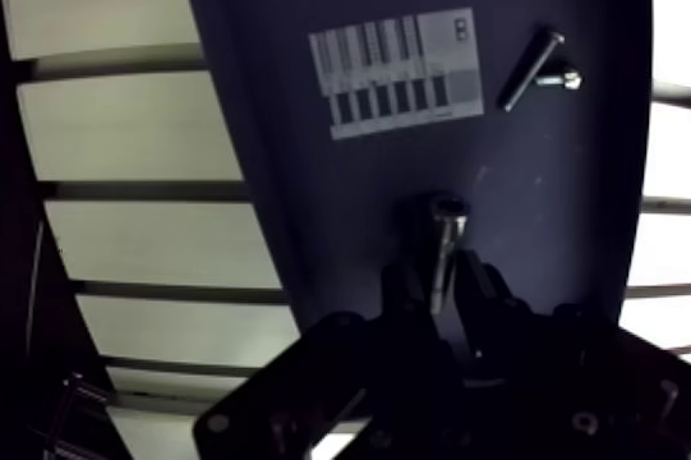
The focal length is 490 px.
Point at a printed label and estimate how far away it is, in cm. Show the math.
Position in the image: (396, 73)
Opposite edges: (319, 86), (478, 59)
Size in the image = √((478 - 319)² + (86 - 59)²) = 161 px
Actual size ≈ 5.1 cm
Depth = focal length · actual size / size in the image = 490 · 5.1 / 161 = 15.5 cm
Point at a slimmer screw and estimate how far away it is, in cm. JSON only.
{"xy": [533, 67], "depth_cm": 14.2}
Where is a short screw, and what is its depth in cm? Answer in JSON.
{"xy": [560, 78], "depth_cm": 14.2}
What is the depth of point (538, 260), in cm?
18.8
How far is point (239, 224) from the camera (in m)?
0.183
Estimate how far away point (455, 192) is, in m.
0.171
